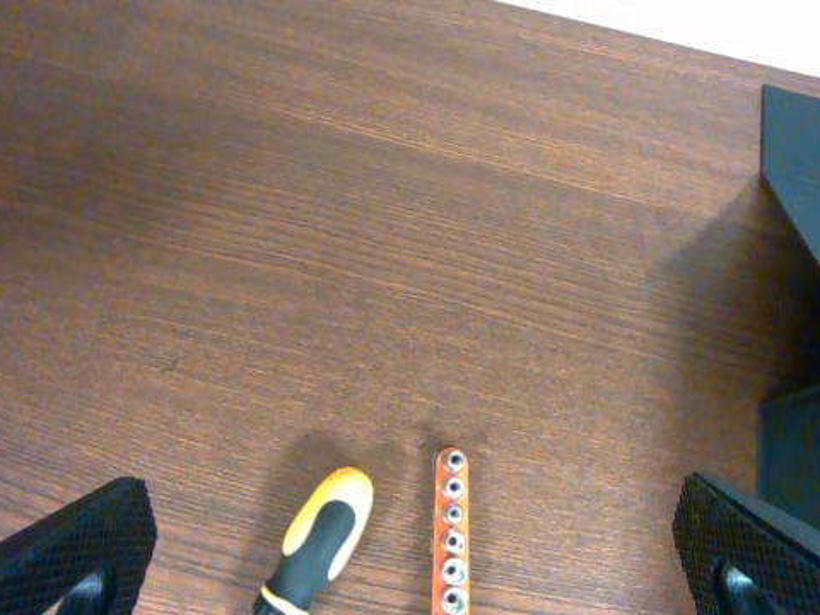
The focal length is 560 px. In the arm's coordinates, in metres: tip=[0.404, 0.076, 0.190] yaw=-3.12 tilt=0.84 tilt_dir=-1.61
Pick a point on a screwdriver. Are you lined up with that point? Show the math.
Screwdriver: at (332, 520)
Going straight down, the gripper lands at: (386, 520)
Gap right in the image ≈ -0.025 m
Gap up in the image ≈ 0.000 m
Image right, in the arm's axes = (cos(yaw), sin(yaw)) = (cos(-3.12), sin(-3.12)) = (-1.000, -0.022)
Image up, in the arm's axes = (-sin(yaw), cos(yaw)) = (0.022, -1.000)
Move = gap right × image right + gap up × image up = -0.025 × (-1.000, -0.022) + 0.000 × (0.022, -1.000) = (0.025, 0.001) m
Target = tip + move = (0.404, 0.076) + (0.025, 0.001) = (0.429, 0.077) m
Length of the move = √(0.025² + 0.001²) = 0.025 m
Lined up (within 0.02 m)? 0.025 ≥ 0.02, so no
